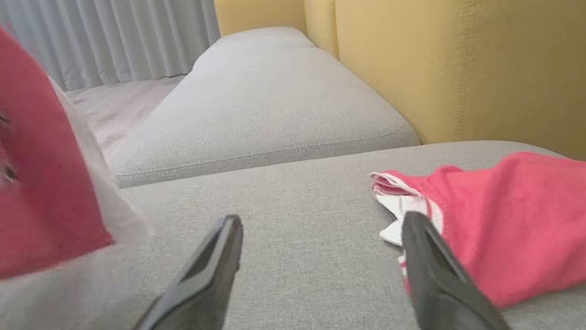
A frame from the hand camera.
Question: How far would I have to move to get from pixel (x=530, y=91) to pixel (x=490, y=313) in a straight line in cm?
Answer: Approx. 62.7 cm

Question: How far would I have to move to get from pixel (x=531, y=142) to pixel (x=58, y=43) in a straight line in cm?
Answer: Approx. 392.3 cm

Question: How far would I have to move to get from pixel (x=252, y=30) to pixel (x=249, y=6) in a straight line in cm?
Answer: Approx. 22.5 cm

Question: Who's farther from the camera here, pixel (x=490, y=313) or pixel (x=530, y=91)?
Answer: Pixel (x=530, y=91)

